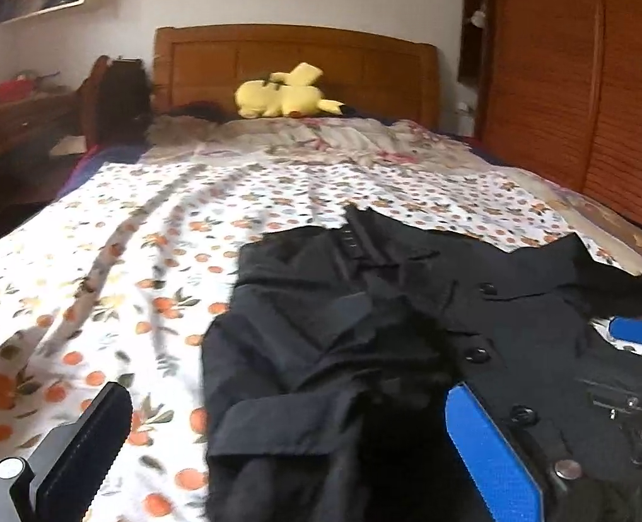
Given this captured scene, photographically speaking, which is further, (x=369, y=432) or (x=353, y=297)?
(x=353, y=297)

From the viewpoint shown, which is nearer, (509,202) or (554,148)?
(509,202)

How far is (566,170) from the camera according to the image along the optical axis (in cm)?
115.1

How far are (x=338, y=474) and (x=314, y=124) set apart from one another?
5.095ft

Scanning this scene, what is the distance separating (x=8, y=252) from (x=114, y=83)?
877 millimetres

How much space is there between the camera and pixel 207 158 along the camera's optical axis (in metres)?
1.138

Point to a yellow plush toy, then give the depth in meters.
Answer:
[285,93], 1.637 meters

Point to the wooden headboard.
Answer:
(292, 55)

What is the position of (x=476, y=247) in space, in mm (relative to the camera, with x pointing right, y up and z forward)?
(245, 23, 577)

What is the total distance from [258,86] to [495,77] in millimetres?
1109

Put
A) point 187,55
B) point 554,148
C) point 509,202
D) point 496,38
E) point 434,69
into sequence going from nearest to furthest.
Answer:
point 509,202 → point 554,148 → point 496,38 → point 187,55 → point 434,69

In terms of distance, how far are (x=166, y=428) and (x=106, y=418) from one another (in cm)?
20.8

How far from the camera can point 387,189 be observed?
92.6 centimetres

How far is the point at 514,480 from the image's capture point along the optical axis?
0.219 feet

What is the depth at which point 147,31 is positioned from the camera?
1614 mm

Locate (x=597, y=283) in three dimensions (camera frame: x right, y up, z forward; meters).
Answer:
(0.409, -0.027, 0.464)

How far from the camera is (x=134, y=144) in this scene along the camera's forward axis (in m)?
1.198

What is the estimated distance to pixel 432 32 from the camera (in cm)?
185.3

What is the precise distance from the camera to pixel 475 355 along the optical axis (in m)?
0.358
